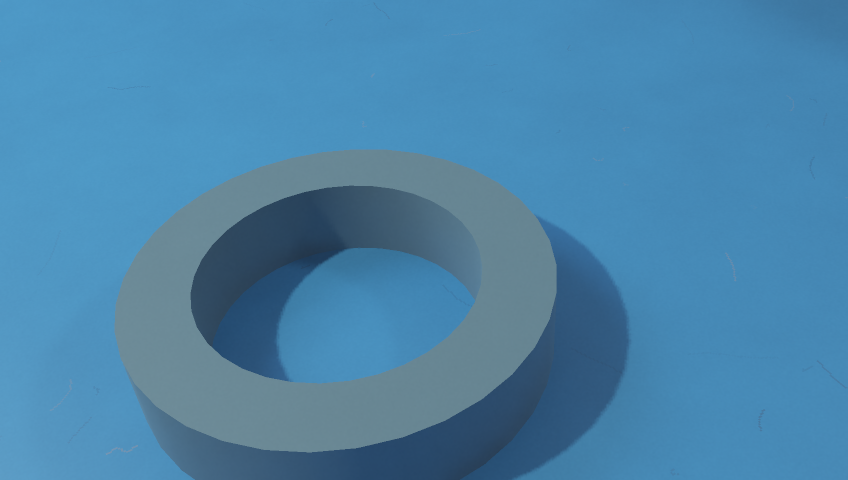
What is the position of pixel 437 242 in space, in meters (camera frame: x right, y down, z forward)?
(0.004, 0.001, 0.260)

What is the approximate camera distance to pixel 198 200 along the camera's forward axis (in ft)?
0.847

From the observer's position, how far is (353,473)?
7.55 inches

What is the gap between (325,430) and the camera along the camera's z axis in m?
0.190

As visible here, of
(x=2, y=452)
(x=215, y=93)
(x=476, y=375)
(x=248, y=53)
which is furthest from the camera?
(x=248, y=53)

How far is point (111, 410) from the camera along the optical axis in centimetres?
23.0

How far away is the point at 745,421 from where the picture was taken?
21.5 centimetres

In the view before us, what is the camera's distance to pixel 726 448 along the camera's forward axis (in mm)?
209

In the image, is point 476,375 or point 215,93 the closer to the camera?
point 476,375

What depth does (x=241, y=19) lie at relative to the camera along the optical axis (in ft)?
1.330

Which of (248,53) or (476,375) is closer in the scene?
(476,375)

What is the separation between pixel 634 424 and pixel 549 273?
43 mm

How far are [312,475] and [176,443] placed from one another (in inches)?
1.42

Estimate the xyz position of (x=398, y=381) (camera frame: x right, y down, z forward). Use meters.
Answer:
(-0.006, 0.032, 0.200)

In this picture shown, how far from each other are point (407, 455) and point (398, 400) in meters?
0.012

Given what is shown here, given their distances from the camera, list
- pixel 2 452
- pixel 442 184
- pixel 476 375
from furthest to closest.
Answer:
pixel 442 184 → pixel 2 452 → pixel 476 375

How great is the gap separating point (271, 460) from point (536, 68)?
21.6 cm

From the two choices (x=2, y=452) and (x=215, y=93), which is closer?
(x=2, y=452)

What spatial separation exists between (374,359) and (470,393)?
1.91 inches

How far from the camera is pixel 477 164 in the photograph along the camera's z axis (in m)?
0.305

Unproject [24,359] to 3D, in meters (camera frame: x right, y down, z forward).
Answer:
(-0.112, 0.033, 0.246)

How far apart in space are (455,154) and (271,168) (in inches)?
2.83

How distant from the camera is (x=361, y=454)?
18.8cm
